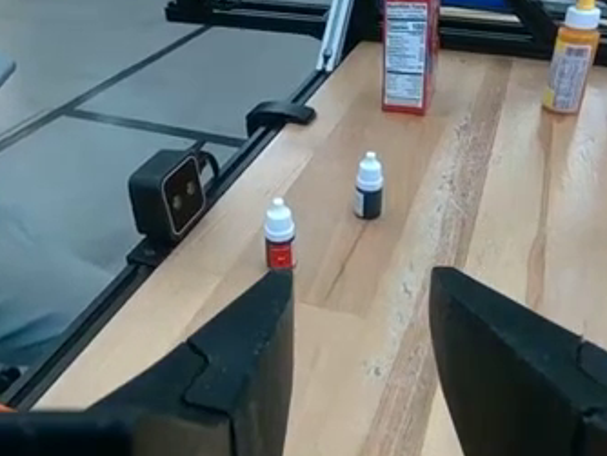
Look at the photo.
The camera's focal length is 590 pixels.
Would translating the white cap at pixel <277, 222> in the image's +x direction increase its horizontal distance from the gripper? no
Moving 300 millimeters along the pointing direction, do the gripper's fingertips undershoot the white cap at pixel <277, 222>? no
